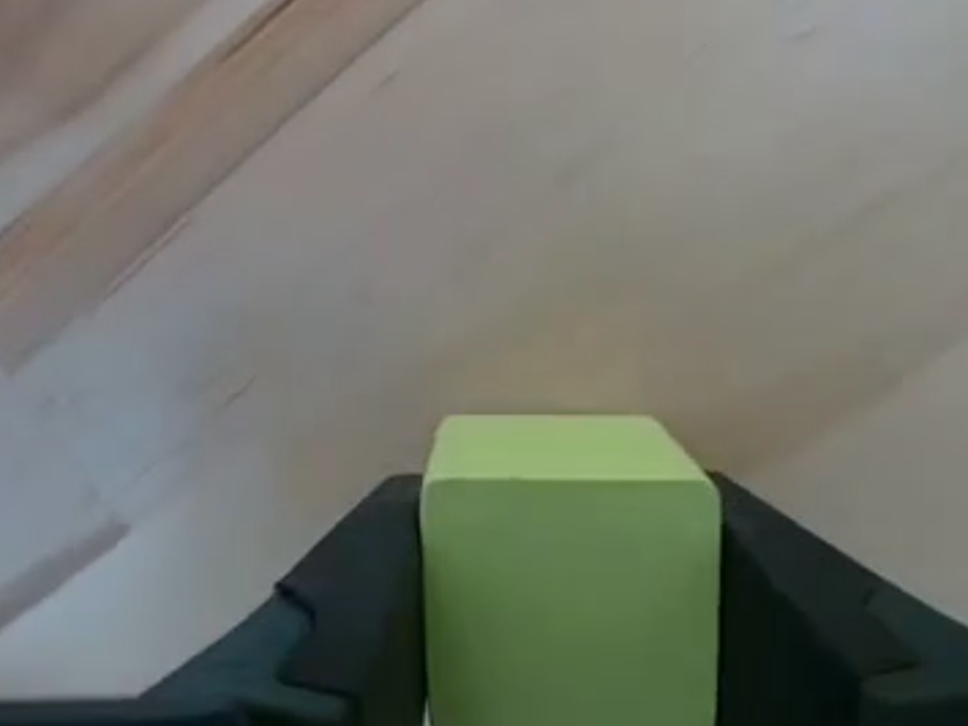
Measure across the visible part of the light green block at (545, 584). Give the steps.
True size ~ 2.9 cm
Endpoints: (426, 584), (718, 584)
Size in the image = 718 - 426 = 292 px
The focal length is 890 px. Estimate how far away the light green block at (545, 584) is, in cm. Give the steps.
Distance from the camera = focal length * true size / size in the image = 890 * 2.9 / 292 = 8.8 cm
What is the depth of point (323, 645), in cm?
6.5
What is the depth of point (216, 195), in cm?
11.8
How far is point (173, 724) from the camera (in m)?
0.035
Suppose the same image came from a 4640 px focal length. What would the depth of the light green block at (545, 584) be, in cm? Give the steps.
Distance from the camera = focal length * true size / size in the image = 4640 * 2.9 / 292 = 46.1 cm
